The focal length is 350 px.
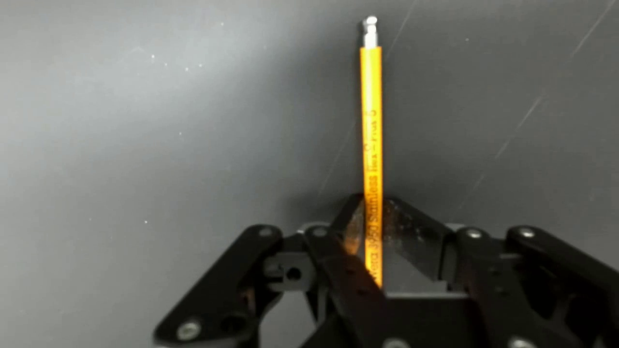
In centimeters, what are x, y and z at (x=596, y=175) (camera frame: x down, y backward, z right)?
(0.0, -15.8, 12.6)

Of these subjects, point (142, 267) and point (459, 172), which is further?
point (142, 267)

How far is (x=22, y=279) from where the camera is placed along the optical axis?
19.0 centimetres

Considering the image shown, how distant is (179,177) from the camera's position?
167mm

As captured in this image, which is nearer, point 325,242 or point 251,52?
point 325,242

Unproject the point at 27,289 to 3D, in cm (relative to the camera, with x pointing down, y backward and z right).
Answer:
(6.2, -19.2, -15.3)

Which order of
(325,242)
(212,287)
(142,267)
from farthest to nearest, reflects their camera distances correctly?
1. (142,267)
2. (325,242)
3. (212,287)

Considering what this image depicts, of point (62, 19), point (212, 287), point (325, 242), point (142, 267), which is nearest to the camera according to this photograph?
point (212, 287)

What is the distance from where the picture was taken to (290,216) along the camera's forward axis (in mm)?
171

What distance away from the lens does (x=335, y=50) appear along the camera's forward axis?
14.5 cm

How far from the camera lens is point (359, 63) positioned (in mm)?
146

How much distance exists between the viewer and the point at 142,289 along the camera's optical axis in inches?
7.44

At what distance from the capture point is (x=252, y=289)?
0.314 feet

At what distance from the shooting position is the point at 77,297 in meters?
0.19

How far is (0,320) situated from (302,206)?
18.6 cm

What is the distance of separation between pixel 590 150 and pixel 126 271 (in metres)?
0.23

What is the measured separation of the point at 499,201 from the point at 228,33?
0.14 m

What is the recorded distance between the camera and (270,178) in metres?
0.17

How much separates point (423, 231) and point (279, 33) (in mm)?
96

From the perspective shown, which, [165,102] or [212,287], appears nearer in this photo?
[212,287]

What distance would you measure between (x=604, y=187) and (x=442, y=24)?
0.343ft

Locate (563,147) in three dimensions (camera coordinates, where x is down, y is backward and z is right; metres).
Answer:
(-0.012, -0.154, 0.109)

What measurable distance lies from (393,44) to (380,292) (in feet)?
0.33
